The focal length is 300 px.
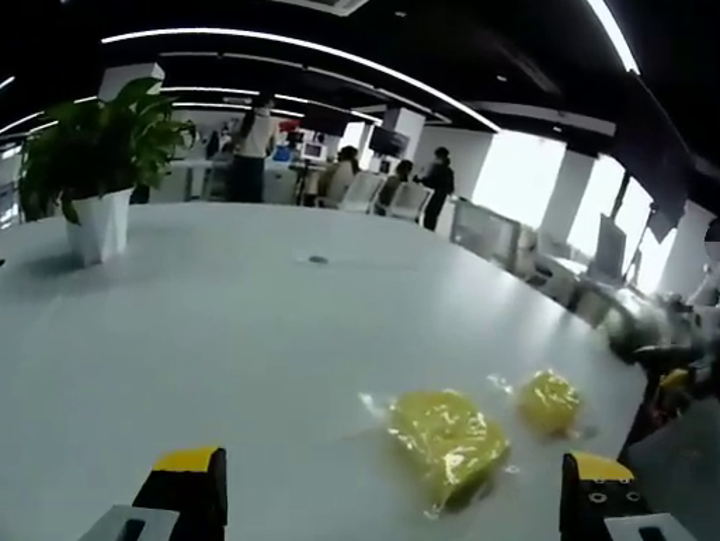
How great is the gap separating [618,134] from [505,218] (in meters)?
0.943

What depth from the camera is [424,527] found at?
0.476 feet

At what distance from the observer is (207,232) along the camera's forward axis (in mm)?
540

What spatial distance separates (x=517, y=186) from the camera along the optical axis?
384.7cm

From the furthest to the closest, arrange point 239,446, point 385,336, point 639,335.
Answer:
point 639,335 → point 385,336 → point 239,446

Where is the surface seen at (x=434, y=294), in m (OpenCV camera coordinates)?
(0.136, 0.043, 0.533)

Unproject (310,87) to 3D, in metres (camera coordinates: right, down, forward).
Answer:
(-1.068, -3.672, 5.092)

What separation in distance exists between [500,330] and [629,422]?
0.289 meters

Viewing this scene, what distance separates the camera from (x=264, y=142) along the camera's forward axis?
2435 millimetres

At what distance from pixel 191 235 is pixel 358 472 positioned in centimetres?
51.4

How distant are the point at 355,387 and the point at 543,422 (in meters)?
0.218

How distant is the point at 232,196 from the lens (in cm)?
252.4

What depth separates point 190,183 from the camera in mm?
2635

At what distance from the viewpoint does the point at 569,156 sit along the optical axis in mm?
3133

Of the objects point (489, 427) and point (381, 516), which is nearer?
point (381, 516)

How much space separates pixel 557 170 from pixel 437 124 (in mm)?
2621

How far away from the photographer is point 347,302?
42.3cm

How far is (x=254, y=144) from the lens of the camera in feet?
7.817

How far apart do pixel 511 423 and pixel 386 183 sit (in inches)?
109.73

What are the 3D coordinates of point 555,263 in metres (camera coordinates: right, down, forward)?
(1.388, -0.091, 1.808)

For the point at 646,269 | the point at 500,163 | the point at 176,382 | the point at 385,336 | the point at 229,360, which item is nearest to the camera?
the point at 176,382

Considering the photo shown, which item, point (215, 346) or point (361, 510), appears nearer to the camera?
point (361, 510)

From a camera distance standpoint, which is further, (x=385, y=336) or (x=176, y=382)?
(x=385, y=336)
